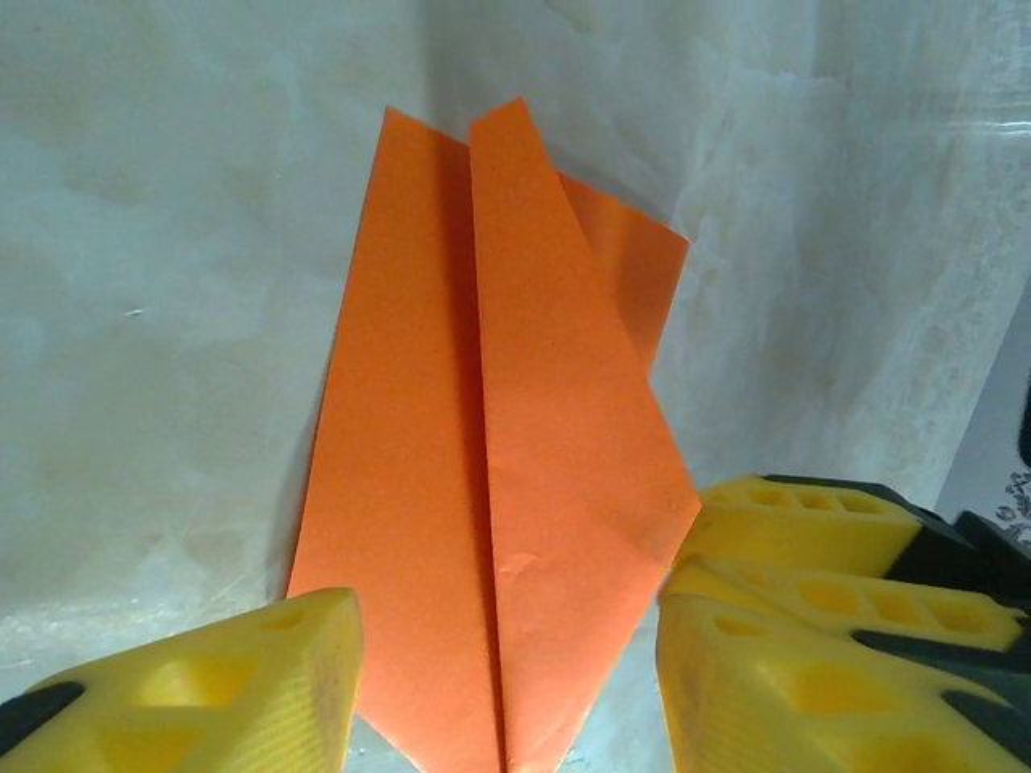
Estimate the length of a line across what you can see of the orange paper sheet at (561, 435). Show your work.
Real size ~ 4.2 cm
Endpoints: (487, 440), (667, 429)
Apparent size = sqrt((667 - 487)**2 + (440 - 429)**2) = 180 px
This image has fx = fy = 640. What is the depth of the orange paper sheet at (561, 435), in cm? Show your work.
Distance = focal length * real size / apparent size = 640 * 4.2 / 180 = 14.9 cm
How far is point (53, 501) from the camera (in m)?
0.090
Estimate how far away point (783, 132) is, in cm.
19.8
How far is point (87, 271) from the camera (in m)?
0.085
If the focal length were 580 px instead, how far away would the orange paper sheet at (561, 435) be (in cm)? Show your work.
Distance = focal length * real size / apparent size = 580 * 4.2 / 180 = 13.5 cm
